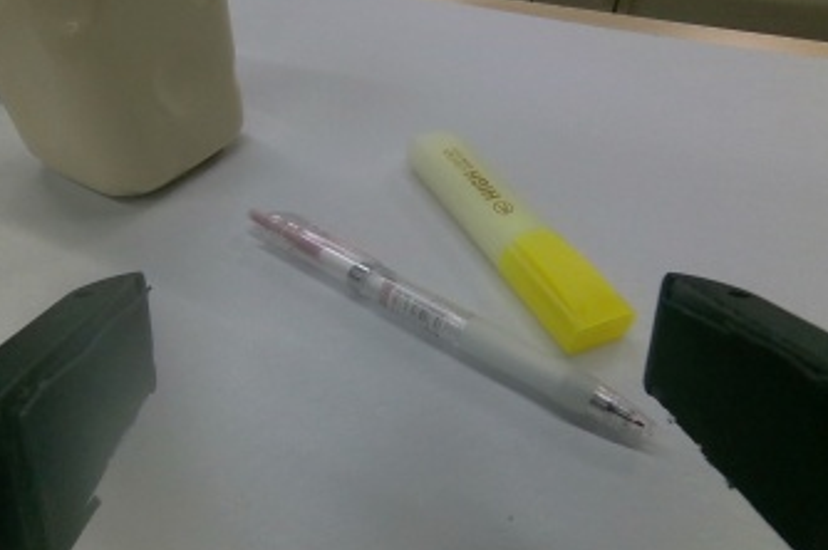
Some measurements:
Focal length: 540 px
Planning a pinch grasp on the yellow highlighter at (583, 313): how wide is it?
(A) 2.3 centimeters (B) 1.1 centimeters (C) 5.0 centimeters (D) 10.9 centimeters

A

